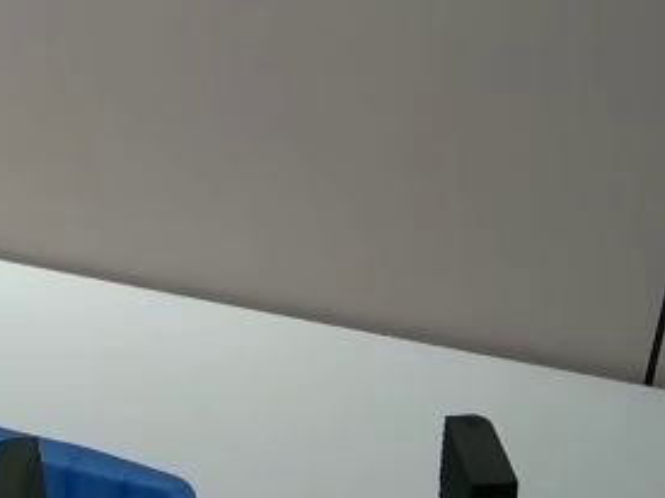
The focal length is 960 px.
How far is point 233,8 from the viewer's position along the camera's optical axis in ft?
1.823

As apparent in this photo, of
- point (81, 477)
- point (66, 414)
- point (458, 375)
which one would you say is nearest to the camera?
point (81, 477)

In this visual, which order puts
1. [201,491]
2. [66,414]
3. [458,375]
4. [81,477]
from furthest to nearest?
[458,375], [66,414], [201,491], [81,477]

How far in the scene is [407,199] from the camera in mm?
577

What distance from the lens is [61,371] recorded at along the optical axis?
0.540 m

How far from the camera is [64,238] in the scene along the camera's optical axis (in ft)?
2.134

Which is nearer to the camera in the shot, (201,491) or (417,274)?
(201,491)

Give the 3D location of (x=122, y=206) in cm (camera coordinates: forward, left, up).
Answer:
(62.8, 14.2, 2.8)

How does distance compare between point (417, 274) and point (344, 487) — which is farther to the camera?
point (417, 274)

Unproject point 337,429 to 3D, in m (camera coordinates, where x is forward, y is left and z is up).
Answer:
(0.512, -0.001, -0.095)

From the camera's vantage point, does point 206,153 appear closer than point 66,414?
No

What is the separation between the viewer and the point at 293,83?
1.855 ft

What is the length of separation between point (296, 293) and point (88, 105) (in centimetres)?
18.3

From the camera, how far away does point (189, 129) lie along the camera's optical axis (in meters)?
0.593

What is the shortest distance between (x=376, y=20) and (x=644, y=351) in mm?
247

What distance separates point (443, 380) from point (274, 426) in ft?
0.360

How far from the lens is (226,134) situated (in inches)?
23.19

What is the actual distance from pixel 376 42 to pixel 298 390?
202 mm

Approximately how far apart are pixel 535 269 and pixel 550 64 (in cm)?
12.2

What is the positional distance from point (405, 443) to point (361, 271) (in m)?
0.132

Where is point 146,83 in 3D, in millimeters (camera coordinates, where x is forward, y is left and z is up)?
(588, 118, 104)

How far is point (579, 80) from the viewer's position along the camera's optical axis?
52.7 cm

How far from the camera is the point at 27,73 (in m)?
0.606
